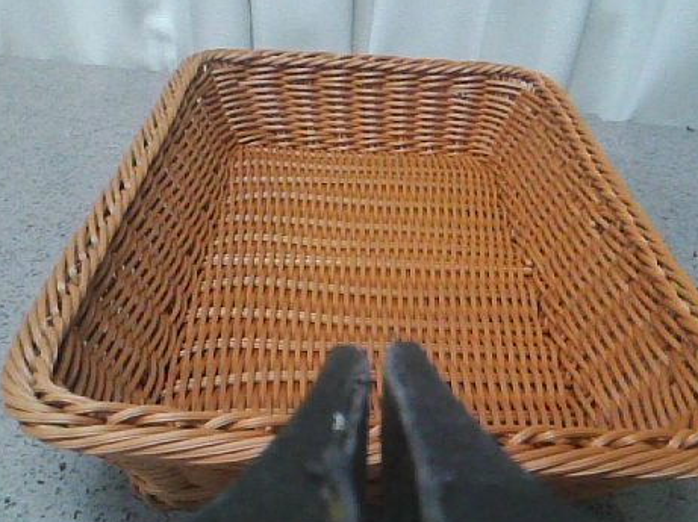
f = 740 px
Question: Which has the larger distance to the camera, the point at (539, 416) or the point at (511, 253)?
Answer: The point at (511, 253).

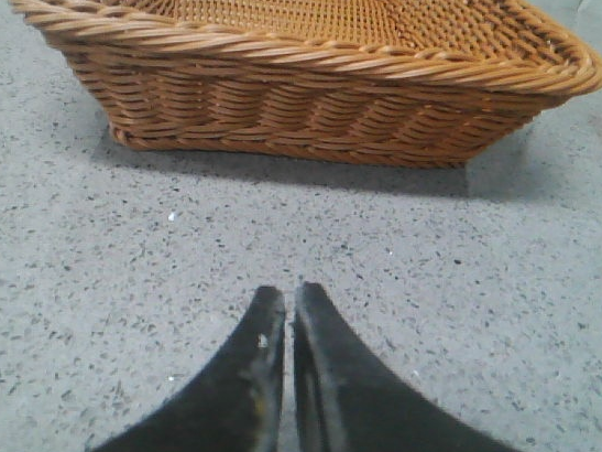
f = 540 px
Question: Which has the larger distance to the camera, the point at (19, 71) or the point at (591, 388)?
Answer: The point at (19, 71).

